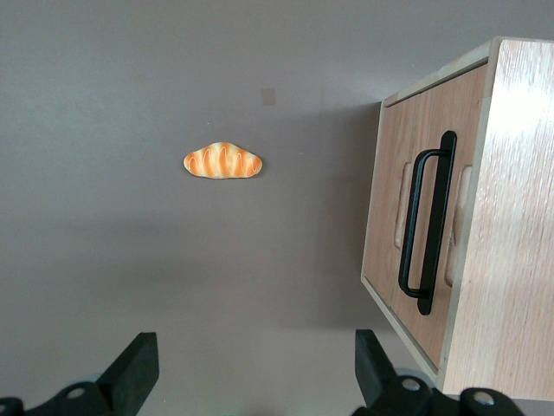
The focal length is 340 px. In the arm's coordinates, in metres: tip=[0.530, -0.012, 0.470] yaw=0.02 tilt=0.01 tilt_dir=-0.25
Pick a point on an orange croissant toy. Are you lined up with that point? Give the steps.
Orange croissant toy: pixel (220, 160)
Going straight down, the gripper lands at: (268, 198)
Gap right in the picture ≈ -0.082 m
Gap up in the picture ≈ 0.072 m
Picture right, in the arm's axes = (cos(yaw), sin(yaw)) = (cos(0.02), sin(0.02)) = (1.000, 0.020)
Picture up, in the arm's axes = (-sin(yaw), cos(yaw)) = (-0.020, 1.000)
Move = gap right · picture right + gap up · picture up = -0.082 · (1.000, 0.020) + 0.072 · (-0.020, 1.000) = (-0.083, 0.070) m
Target = tip + move = (0.530, -0.012) + (-0.083, 0.070) = (0.447, 0.058) m
Distance to move = √((-0.083)² + 0.070²) = 0.109 m
Lined up (within 0.02 m)? 0.109 ≥ 0.02, so no
